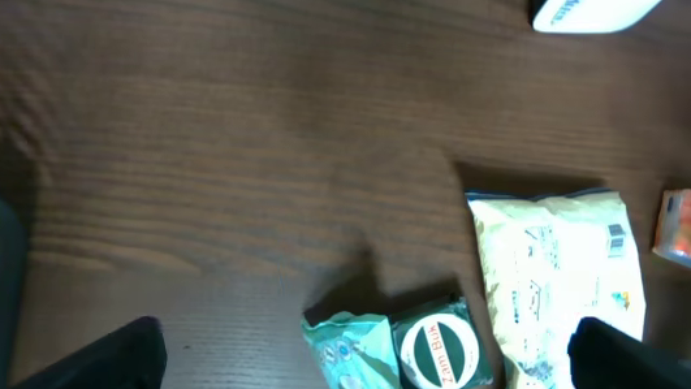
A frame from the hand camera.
If I crop the image to keep only what lies right of the gripper, will the barcode near [616, 230] still be in the crop?

Yes.

If I push the barcode near [616, 230] from its right side, will it move toward the centre or away from the centre of the photo?

Toward the centre.

